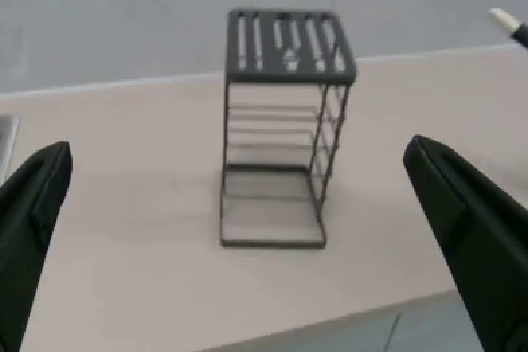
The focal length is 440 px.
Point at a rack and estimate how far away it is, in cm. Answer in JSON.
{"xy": [278, 121], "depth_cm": 71.0}
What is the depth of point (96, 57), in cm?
78.3
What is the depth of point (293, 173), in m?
0.575
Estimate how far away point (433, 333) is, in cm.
50.1
